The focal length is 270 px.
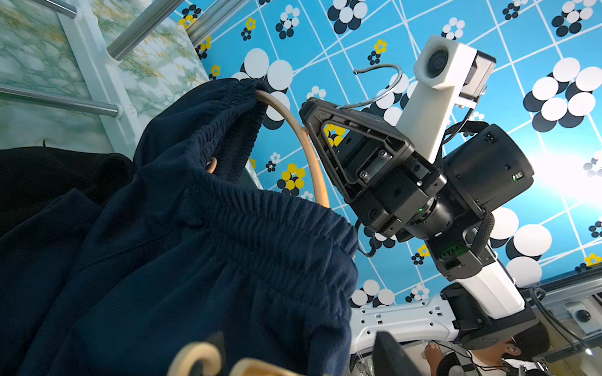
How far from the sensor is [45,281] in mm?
167

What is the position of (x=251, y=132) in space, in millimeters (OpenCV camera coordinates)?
(-47, -50, 263)

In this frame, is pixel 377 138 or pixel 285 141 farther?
pixel 285 141

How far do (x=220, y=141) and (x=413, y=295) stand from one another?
750 mm

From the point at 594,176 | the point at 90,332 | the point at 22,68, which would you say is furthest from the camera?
the point at 594,176

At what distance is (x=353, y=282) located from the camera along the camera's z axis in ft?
0.428

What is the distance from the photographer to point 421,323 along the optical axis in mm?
469

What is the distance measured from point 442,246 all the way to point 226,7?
0.797 m

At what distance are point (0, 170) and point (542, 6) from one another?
91.8cm

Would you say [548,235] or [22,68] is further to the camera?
[548,235]

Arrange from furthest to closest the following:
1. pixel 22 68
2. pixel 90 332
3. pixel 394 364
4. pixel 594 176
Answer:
1. pixel 594 176
2. pixel 22 68
3. pixel 90 332
4. pixel 394 364

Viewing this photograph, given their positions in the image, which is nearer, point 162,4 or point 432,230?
point 432,230

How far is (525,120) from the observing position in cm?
65.1

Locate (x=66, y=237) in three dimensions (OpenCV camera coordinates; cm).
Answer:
(-15.7, 3.1, 18.0)

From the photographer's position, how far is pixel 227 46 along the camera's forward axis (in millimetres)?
818

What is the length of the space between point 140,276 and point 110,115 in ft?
1.085

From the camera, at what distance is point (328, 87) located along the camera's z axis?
759mm

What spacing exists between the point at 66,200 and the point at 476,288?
1.466 feet

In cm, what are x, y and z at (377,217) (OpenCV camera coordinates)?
(5.9, 2.1, 21.1)

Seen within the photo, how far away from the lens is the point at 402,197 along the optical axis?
0.212m

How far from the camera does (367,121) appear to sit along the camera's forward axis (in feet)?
0.681

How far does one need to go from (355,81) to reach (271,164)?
32.0cm

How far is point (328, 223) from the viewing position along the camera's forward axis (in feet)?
0.437
